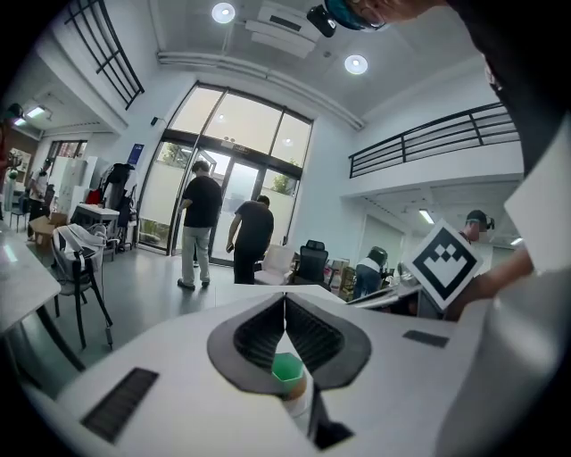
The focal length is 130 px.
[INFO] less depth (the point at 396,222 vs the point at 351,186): the point at 351,186
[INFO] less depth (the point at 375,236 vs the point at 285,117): the point at 285,117
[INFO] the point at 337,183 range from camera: 3.44 m
